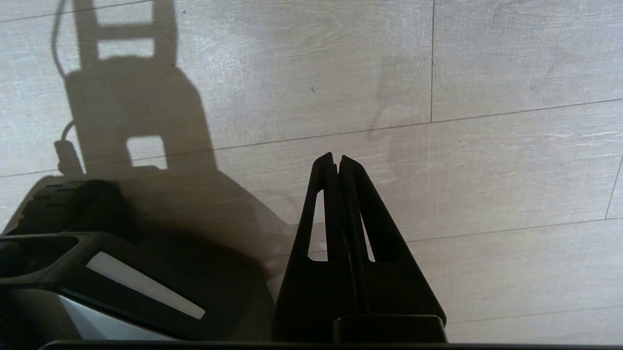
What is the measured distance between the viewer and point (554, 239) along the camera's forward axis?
0.504 meters

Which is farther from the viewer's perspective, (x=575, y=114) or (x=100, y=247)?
(x=575, y=114)

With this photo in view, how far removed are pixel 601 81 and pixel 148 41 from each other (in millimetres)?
583

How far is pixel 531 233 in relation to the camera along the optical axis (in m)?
0.500

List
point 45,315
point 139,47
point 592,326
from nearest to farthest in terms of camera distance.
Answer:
point 45,315 → point 139,47 → point 592,326

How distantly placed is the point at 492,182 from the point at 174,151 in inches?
18.43

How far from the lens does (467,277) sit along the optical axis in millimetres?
536

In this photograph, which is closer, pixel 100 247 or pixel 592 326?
pixel 100 247

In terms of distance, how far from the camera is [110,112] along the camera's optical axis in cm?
42.7

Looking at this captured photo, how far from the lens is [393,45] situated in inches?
15.34

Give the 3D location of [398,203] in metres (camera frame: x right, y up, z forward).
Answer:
(0.130, -0.042, 0.481)

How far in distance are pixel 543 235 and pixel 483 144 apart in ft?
0.660

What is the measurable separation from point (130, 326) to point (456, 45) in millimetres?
460

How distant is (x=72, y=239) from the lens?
0.969 feet

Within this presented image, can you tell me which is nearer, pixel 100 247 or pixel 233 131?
pixel 100 247

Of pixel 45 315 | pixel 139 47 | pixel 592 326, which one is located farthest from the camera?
pixel 592 326

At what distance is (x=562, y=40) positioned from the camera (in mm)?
385

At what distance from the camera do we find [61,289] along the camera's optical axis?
245 mm

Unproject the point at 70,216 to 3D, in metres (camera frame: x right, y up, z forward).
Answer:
(-0.291, -0.048, 0.372)

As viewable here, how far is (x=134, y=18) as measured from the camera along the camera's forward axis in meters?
0.379

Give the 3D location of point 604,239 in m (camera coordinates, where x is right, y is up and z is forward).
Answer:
(0.467, -0.103, 0.501)

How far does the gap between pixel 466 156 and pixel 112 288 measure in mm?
451

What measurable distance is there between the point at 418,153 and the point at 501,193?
0.148 m
